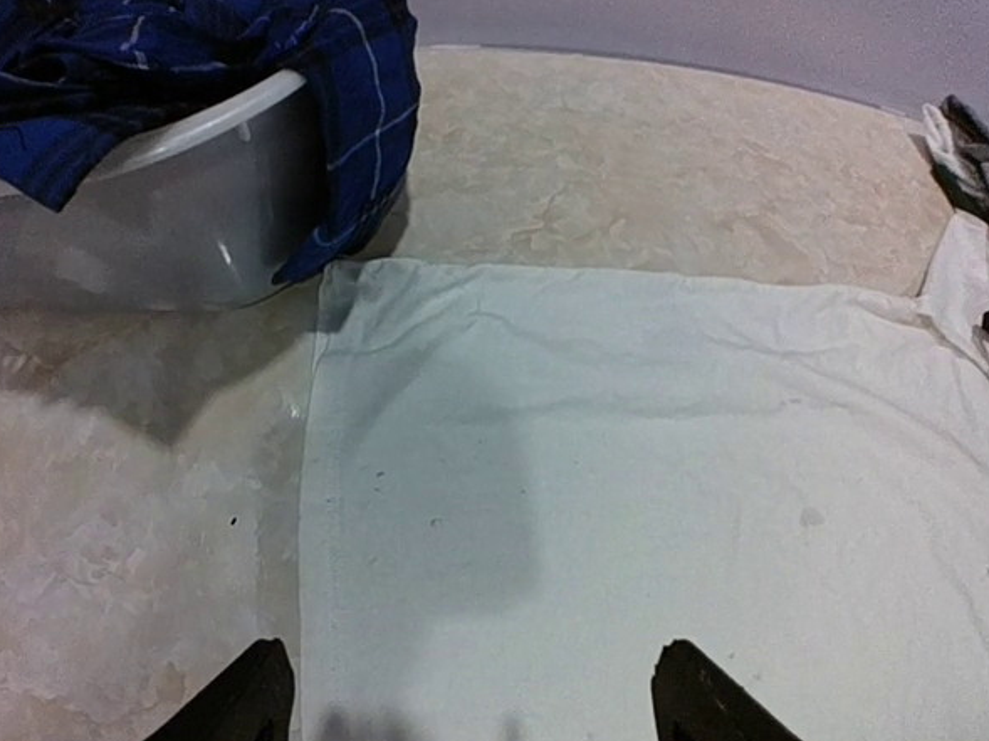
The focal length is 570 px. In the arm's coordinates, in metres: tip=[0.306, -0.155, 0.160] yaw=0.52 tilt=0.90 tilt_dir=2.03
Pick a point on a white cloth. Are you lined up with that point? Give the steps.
White cloth: pixel (570, 472)
Spot straight below the gripper: (445, 660)
Offset right in the picture: about 0.060 m
Offset up in the picture: about 0.090 m
Picture right, in the arm's axes = (cos(yaw), sin(yaw)) = (cos(0.52), sin(0.52)) = (0.868, 0.497)
Picture up, in the arm's axes = (-sin(yaw), cos(yaw)) = (-0.497, 0.868)
Move = offset right * picture right + offset up * picture up = 0.060 * (0.868, 0.497) + 0.090 * (-0.497, 0.868) = (0.007, 0.108) m
Target = tip + move = (0.306, -0.155) + (0.007, 0.108) = (0.313, -0.047) m
Distance to move = sqrt(0.007^2 + 0.108^2) = 0.108 m
Lined up (within 0.02 m)? 0.108 >= 0.02, so no
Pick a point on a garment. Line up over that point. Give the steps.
Garment: pixel (69, 69)
Spot straight below the gripper: (445, 660)
Offset right in the picture: about -0.150 m
Offset up in the picture: about 0.176 m
Picture right, in the arm's axes = (cos(yaw), sin(yaw)) = (cos(0.52), sin(0.52)) = (0.868, 0.497)
Picture up, in the arm's axes = (-sin(yaw), cos(yaw)) = (-0.497, 0.868)
Move = offset right * picture right + offset up * picture up = -0.150 * (0.868, 0.497) + 0.176 * (-0.497, 0.868) = (-0.218, 0.078) m
Target = tip + move = (0.306, -0.155) + (-0.218, 0.078) = (0.088, -0.077) m
Distance to move = sqrt((-0.218)^2 + 0.078^2) = 0.232 m
Lined up before moving (within 0.02 m)? 0.232 >= 0.02, so no
